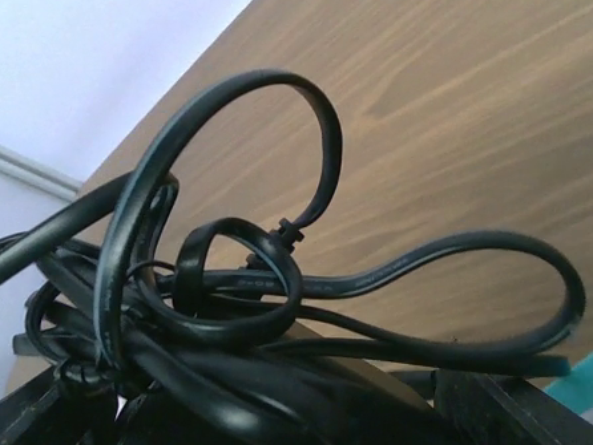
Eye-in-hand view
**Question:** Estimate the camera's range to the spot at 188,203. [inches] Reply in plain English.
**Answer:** From the look of it, the spot at 188,203 is 14.2 inches from the camera.

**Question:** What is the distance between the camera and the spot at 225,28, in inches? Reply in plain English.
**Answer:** The camera depth at the spot at 225,28 is 18.6 inches.

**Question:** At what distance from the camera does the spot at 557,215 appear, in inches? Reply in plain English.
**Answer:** From the look of it, the spot at 557,215 is 5.7 inches from the camera.

